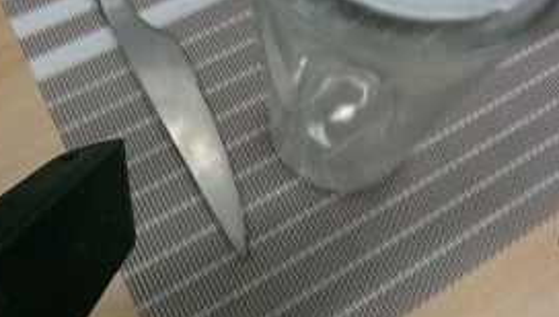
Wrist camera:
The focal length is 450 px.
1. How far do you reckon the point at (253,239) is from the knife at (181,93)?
~7 centimetres.
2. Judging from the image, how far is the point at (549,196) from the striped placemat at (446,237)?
~5 centimetres.
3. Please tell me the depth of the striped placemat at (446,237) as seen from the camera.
~17 centimetres.
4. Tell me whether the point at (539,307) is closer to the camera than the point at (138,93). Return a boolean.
True
